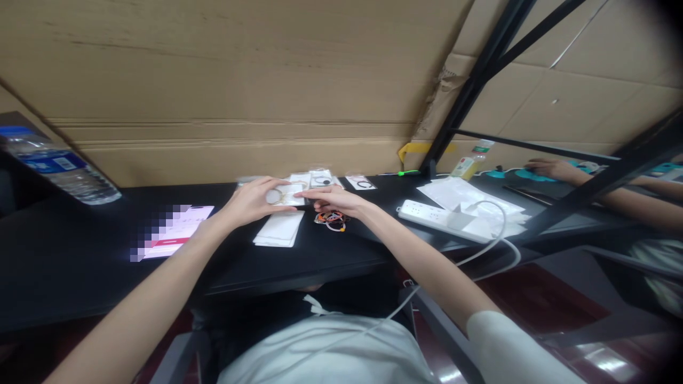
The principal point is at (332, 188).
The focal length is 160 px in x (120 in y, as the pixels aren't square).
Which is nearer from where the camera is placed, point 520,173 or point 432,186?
point 432,186

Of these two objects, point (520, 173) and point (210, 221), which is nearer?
point (210, 221)

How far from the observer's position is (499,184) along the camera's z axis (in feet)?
2.125

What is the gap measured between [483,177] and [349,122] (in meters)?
0.643

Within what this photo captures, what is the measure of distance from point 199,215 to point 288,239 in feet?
0.776

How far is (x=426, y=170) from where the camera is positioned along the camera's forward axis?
24.87 inches

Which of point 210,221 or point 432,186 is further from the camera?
point 432,186

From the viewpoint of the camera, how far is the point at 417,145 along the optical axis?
576 millimetres

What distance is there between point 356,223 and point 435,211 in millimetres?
199

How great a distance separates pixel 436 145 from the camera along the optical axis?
1.904 feet

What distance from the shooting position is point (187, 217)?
372mm

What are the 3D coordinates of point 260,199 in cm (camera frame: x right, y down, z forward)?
(-13.3, 2.8, 30.5)

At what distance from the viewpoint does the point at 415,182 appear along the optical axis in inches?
23.98

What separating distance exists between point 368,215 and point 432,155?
0.485 metres

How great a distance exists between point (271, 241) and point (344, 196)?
18.3 centimetres

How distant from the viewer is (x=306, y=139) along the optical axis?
500 millimetres

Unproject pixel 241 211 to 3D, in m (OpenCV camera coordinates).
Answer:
(-0.156, 0.052, 0.280)

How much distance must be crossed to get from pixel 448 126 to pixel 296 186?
1.796ft

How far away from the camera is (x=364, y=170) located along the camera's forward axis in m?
0.607

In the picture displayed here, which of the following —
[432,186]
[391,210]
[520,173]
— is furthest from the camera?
[520,173]

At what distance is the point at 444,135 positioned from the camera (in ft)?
1.802

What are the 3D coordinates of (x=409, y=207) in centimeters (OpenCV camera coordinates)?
(19.3, 6.4, 41.3)

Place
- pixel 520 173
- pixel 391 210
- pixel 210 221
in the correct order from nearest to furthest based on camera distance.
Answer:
pixel 210 221 < pixel 391 210 < pixel 520 173
